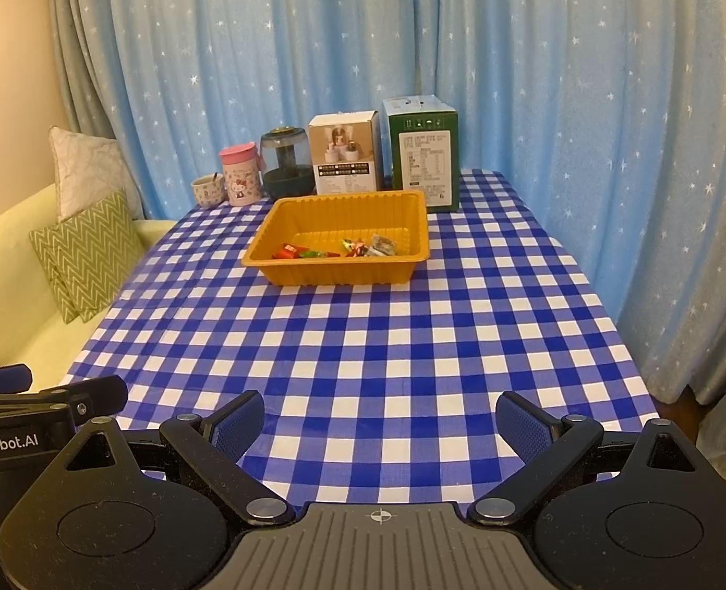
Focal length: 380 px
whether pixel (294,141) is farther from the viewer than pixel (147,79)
no
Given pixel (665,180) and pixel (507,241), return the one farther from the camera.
pixel (665,180)
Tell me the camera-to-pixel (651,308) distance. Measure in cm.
100.1
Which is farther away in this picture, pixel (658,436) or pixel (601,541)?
pixel (658,436)
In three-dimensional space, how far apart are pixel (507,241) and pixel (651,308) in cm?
77.1
